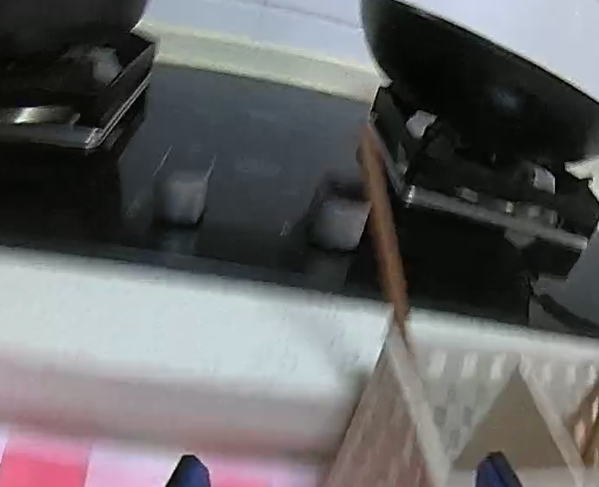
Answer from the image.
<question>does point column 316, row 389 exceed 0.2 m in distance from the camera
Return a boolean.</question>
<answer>true</answer>
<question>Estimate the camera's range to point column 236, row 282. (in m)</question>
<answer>approximately 0.304 m</answer>
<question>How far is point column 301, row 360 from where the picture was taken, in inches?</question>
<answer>approximately 10.3 in</answer>
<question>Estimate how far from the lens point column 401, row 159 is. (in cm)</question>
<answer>approximately 46.9 cm</answer>
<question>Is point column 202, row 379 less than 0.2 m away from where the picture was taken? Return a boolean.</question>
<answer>false</answer>
